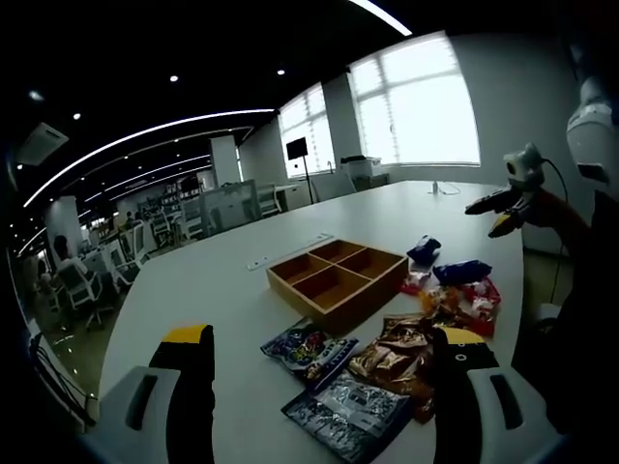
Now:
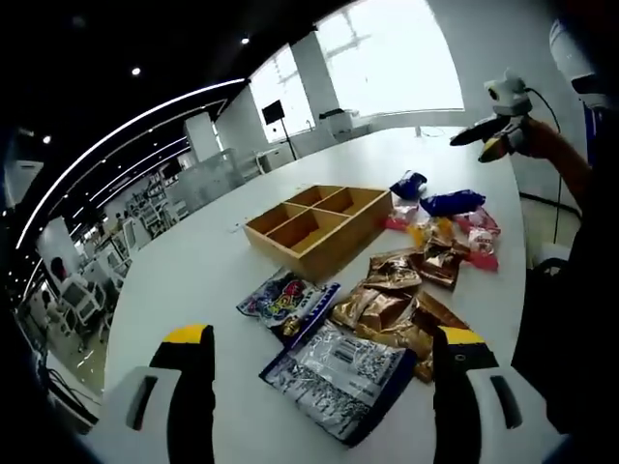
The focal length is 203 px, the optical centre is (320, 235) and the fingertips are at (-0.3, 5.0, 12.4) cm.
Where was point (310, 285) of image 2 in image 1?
[330, 337]
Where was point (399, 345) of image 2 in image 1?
[405, 393]
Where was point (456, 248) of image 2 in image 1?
[460, 316]
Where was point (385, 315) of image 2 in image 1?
[394, 369]
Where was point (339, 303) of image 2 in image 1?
[356, 355]
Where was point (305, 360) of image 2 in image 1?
[324, 400]
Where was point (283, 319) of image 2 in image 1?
[307, 365]
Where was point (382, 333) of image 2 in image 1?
[391, 383]
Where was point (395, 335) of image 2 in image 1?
[401, 385]
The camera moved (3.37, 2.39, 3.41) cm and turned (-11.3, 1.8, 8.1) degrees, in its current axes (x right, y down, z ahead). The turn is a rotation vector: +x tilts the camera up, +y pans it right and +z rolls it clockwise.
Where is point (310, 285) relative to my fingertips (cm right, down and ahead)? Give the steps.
Same point in image 1: (330, 337)
Lens distortion: too large to triangulate
Estimated depth ≈ 24.1 cm
Right of the camera ≈ -1.3 cm
Down from the camera ≈ 6.1 cm
From the fingertips = (right, down, depth) - fingertips = (-1.3, 6.1, 24.1) - (-0.3, 5.0, 12.4) = (-1.0, 1.1, 11.7) cm
Would closing now pinch that exact spot? no
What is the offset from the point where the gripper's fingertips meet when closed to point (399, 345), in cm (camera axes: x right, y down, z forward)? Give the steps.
Same point in image 1: (405, 393)
Lens distortion: too large to triangulate
Estimated depth ≈ 14.2 cm
Right of the camera ≈ 6.6 cm
Down from the camera ≈ 9.2 cm
From the fingertips = (right, down, depth) - fingertips = (6.6, 9.2, 14.2) - (-0.3, 5.0, 12.4) = (6.9, 4.2, 1.8) cm
Would closing now pinch that exact spot? no
